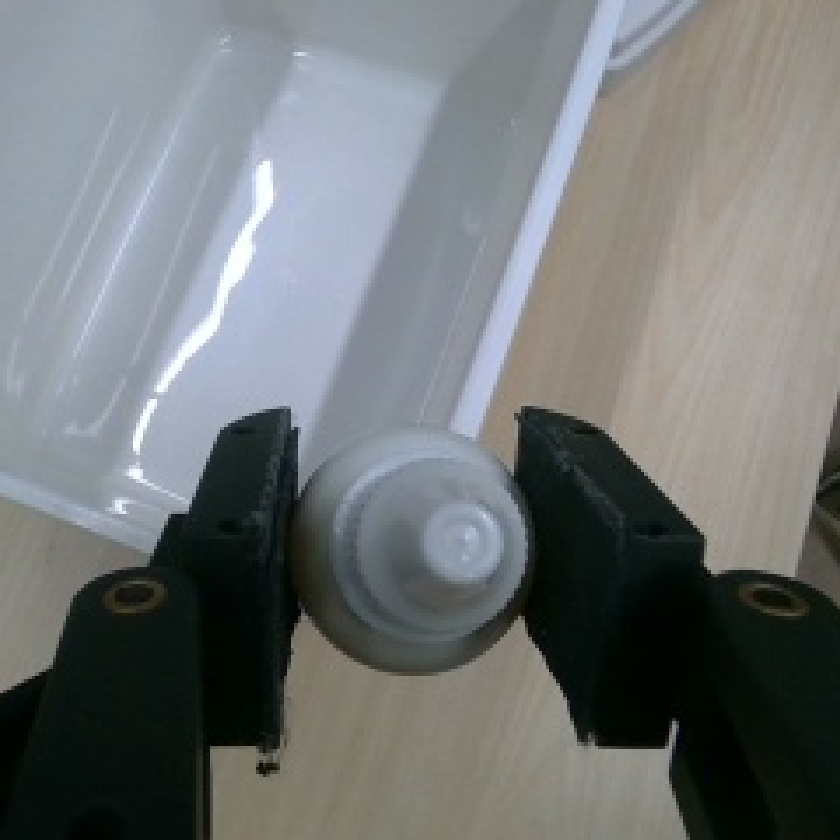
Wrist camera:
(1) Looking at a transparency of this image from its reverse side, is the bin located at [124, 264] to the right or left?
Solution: right
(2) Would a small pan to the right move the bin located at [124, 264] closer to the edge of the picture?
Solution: yes
